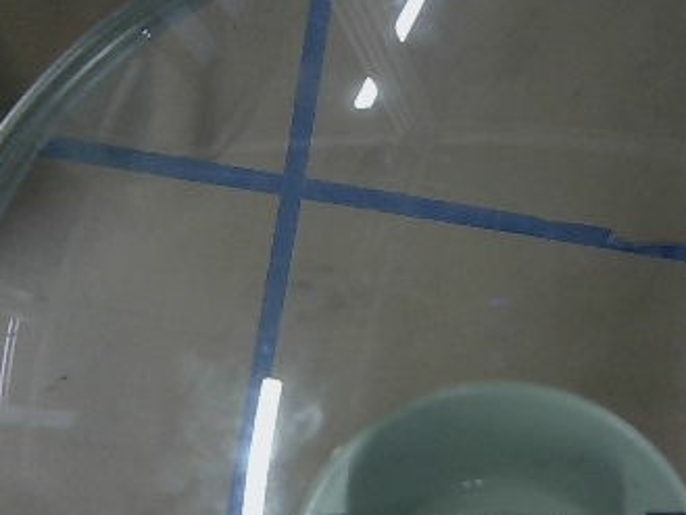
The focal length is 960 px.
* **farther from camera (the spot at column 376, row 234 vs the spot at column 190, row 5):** the spot at column 376, row 234
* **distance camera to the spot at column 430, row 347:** 438 millimeters
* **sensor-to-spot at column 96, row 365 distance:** 403 millimeters
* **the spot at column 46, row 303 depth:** 402 millimeters
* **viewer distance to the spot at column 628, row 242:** 456 millimeters
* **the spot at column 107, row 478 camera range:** 416 millimeters
